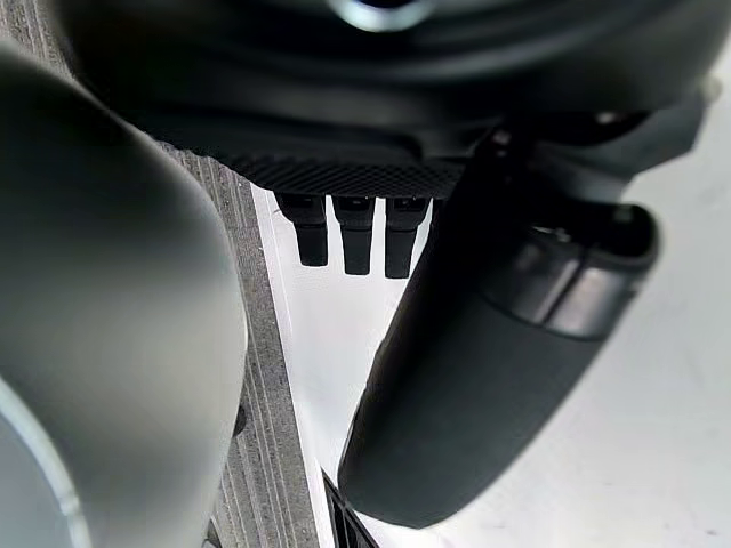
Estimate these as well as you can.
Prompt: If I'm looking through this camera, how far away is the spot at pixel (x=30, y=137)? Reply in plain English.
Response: The camera is 7.6cm from the spot at pixel (x=30, y=137).

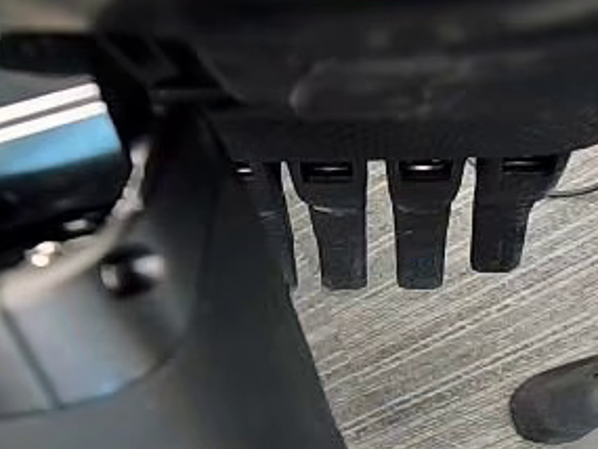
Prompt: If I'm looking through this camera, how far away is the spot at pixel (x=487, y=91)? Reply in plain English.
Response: The camera is 6.2cm from the spot at pixel (x=487, y=91).

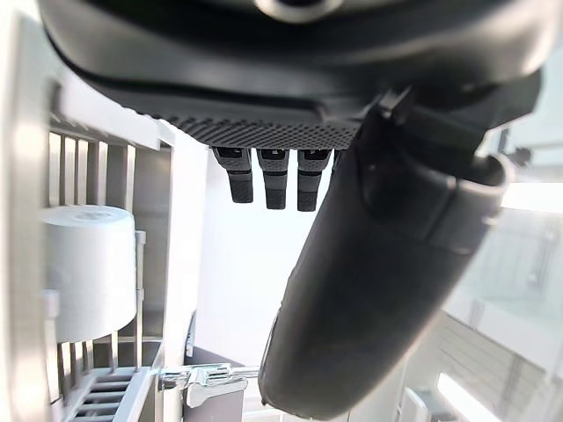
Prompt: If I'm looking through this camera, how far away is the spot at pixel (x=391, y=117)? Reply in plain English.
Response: The camera is 5.0cm from the spot at pixel (x=391, y=117).

